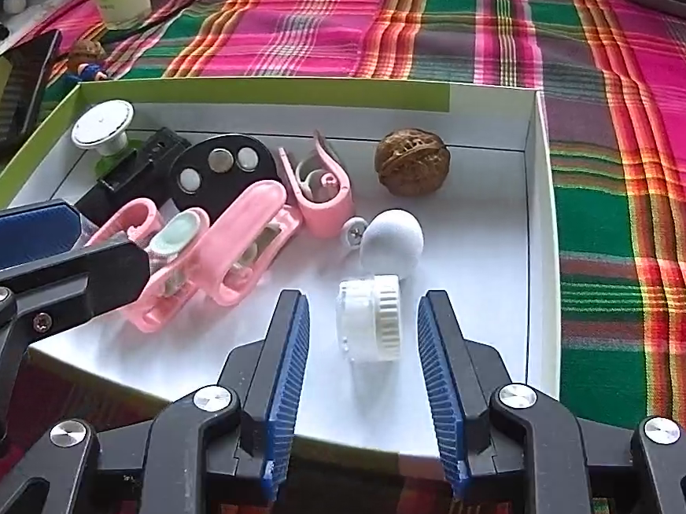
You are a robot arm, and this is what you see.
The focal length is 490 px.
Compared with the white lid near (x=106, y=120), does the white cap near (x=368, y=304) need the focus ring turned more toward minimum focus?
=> yes
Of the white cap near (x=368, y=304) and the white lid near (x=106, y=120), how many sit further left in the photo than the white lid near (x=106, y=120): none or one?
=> none
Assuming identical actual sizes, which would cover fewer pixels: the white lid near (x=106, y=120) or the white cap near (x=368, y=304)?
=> the white lid
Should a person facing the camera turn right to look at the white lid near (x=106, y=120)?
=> yes
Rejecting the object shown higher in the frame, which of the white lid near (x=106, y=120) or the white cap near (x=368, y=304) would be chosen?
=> the white cap
